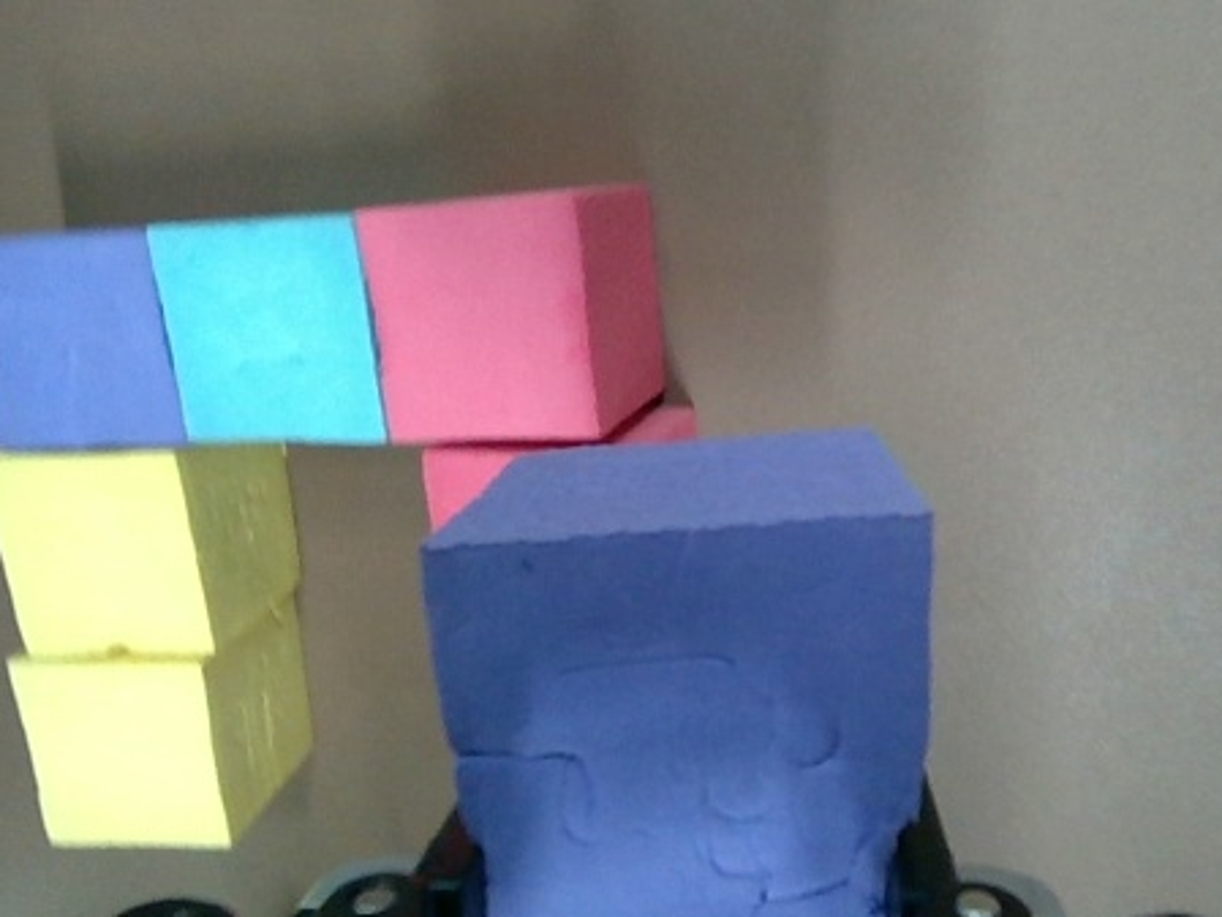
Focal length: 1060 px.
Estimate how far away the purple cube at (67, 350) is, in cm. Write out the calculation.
True span ≈ 5.8 cm
Edges: (45, 236), (87, 447)
Span in pixels = √((87 − 45)² + (447 − 236)²) = 215 px
Distance from the camera = focal length × true span / span in pixels = 1060 × 5.8 / 215 = 28.6 cm
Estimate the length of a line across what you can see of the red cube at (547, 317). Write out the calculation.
True span ≈ 7.7 cm
Edges: (378, 336), (659, 306)
Span in pixels = √((659 − 378)² + (336 − 306)²) = 283 px
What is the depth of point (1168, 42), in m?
0.267
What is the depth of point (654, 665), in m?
0.121
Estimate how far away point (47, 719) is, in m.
0.313
